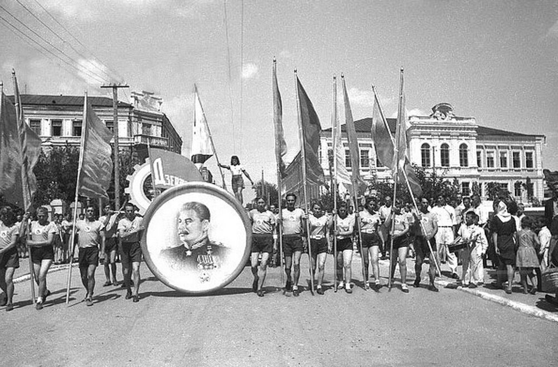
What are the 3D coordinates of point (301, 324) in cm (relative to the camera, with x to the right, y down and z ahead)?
(35, 213, 765)

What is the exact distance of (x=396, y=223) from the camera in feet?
35.4

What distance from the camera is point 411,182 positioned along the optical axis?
1164 cm

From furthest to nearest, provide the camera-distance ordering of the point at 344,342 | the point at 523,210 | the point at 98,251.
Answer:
the point at 523,210, the point at 98,251, the point at 344,342

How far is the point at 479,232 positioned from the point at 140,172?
11.0 metres

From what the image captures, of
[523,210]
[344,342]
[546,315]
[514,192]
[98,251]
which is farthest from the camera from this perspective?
[514,192]

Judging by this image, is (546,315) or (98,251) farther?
(98,251)

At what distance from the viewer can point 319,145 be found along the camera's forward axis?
1155 cm

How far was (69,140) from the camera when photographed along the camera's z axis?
58438 mm

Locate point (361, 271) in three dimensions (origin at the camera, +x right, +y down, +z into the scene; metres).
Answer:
(2.33, 2.50, 14.27)

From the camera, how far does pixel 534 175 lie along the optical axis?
79688mm

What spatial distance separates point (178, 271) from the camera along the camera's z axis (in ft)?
32.3

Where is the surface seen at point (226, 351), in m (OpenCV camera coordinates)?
(-0.66, 2.10, 6.32)

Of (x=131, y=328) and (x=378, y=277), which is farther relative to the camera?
(x=378, y=277)

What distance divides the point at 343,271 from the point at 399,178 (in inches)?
105

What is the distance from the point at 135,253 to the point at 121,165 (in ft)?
116

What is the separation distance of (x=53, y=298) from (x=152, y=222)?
9.35ft

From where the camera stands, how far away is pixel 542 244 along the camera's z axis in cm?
1085

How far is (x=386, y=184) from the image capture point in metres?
43.2

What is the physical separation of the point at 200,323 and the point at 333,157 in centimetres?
583

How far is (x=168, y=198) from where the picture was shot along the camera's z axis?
10.0 m

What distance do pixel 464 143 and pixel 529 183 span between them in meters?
13.0
